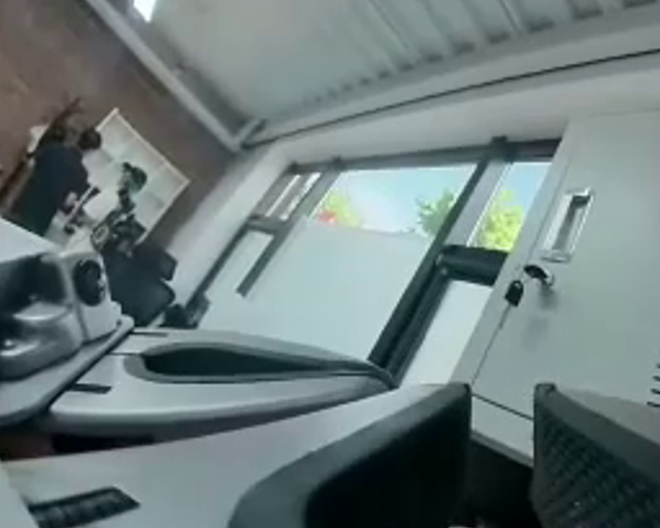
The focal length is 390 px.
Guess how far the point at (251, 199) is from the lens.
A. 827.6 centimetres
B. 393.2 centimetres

B

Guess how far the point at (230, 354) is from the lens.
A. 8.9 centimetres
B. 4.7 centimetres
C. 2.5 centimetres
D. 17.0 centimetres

D

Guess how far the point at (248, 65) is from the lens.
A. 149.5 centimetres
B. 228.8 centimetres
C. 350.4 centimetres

C

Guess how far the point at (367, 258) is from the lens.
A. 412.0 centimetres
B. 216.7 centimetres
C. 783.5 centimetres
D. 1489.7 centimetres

B

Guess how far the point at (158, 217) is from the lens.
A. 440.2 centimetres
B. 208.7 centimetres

A

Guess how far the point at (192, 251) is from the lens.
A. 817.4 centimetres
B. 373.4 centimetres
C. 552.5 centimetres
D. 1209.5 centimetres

B

